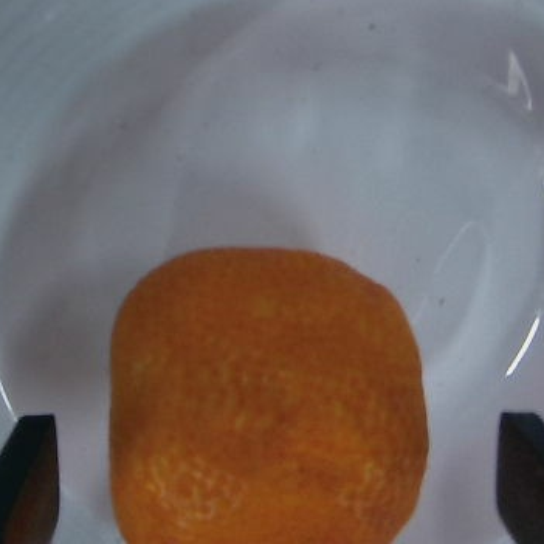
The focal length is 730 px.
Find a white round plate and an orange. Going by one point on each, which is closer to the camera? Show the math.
White round plate: at (391, 39), depth ≈ 16.1 cm
Orange: at (270, 423), depth ≈ 14.1 cm
Comparison: 14.1 < 16.1
Closer: orange
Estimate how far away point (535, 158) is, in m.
0.174
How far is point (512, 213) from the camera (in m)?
0.181
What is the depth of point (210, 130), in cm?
17.1
